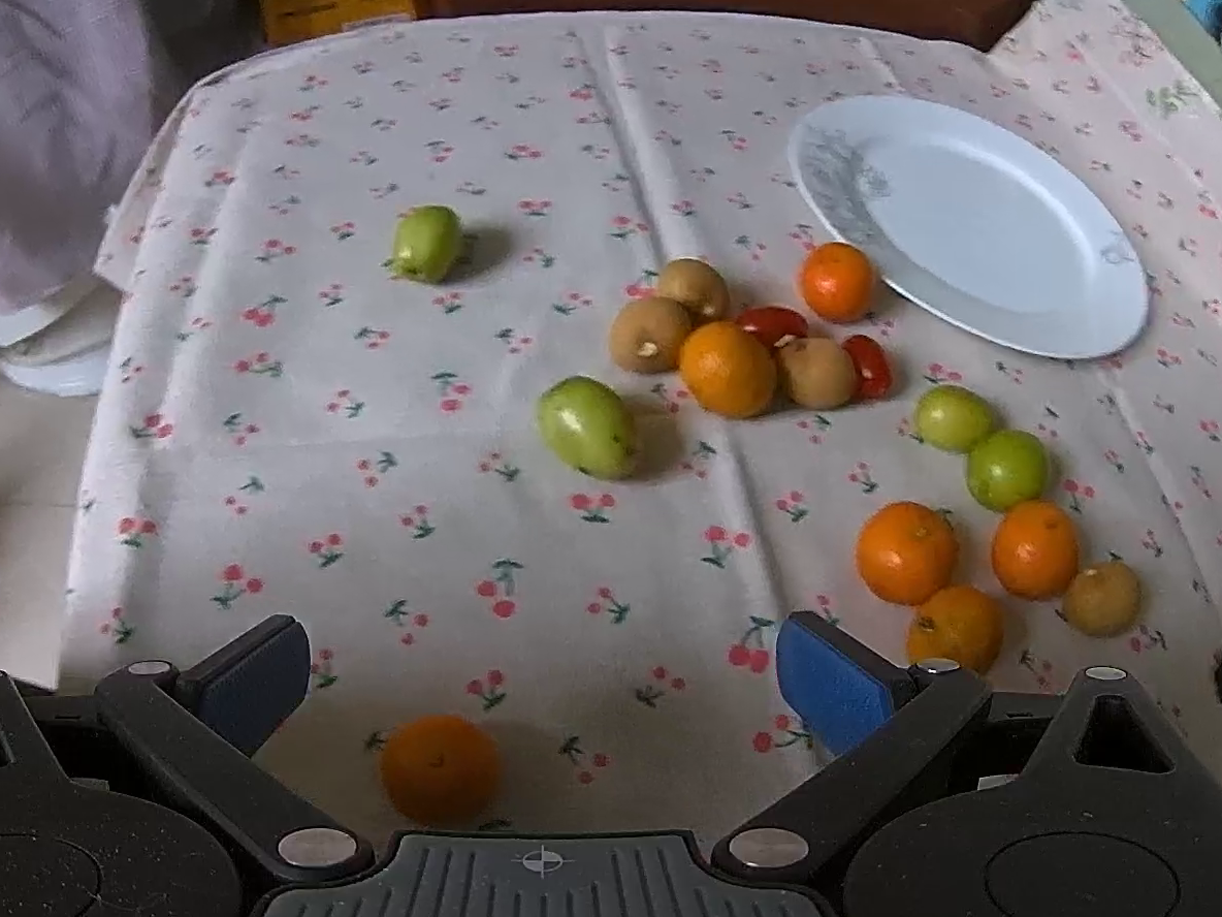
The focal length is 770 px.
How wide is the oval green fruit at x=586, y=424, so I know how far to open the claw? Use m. 0.034
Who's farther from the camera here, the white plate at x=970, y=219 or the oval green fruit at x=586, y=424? white plate
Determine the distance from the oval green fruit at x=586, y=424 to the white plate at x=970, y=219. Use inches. 9.9
